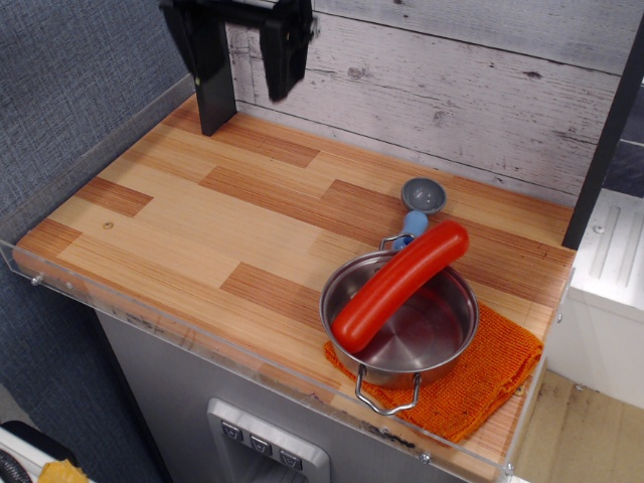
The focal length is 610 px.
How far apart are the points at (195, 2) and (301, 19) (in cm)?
6.7
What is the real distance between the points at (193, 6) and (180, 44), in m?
0.024
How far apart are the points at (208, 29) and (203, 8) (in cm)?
2.4
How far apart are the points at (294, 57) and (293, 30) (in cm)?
3.0
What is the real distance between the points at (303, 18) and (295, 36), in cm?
1.1
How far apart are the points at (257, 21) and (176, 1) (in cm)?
4.9
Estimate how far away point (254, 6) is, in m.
0.331
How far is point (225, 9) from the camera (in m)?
0.332
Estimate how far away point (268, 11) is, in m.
0.326
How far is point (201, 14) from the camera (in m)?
0.344
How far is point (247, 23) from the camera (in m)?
0.332
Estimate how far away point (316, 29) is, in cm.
32.3
